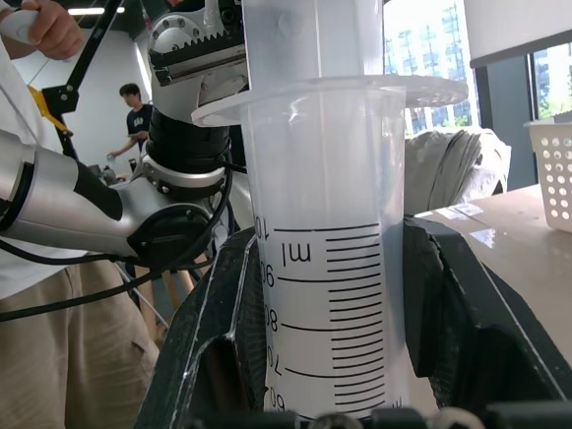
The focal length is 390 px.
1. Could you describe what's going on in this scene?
A black gripper is holding a translucent plastic syringe with black markings in a bright room with large windows. A silver and black robot arm is on the left, next to a person in light trousers, and another person in a dark shirt stands farther back. On the right is a pale surface with a white basket on it.
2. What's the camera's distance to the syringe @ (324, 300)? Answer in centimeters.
8.1 centimetres
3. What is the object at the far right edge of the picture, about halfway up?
It is a white plastic basket with holes in its side.
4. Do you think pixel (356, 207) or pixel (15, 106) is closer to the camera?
pixel (356, 207)
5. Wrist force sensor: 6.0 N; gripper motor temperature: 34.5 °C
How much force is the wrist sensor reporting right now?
The wrist force sensor is reporting 6.0 N.
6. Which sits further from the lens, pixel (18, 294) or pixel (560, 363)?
pixel (18, 294)
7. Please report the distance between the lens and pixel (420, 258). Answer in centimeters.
7.5 centimetres
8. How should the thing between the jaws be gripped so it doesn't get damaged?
Gently, without squeezing too hard.
